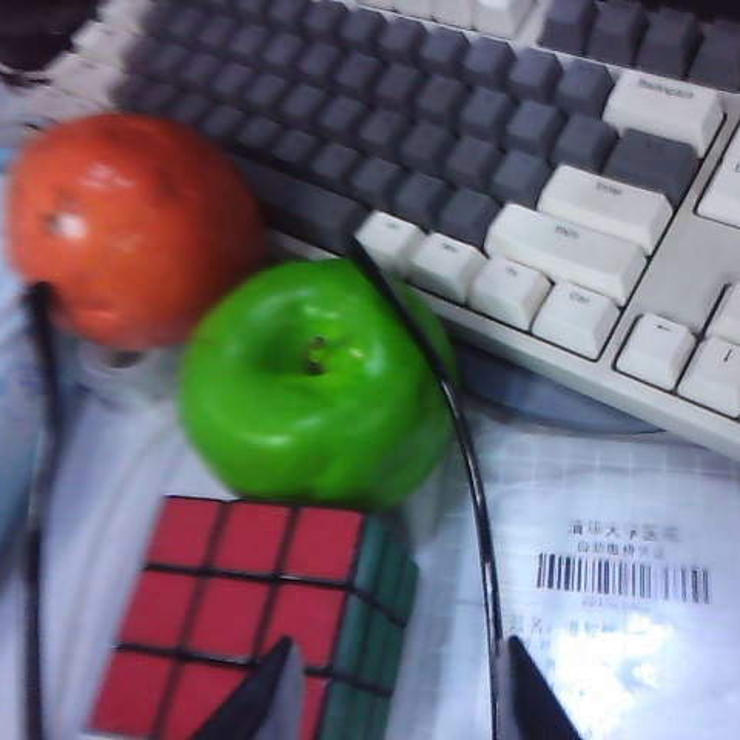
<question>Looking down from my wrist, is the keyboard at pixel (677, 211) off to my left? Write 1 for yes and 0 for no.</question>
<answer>0</answer>
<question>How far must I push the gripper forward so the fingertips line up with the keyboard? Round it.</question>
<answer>0.16 m.</answer>
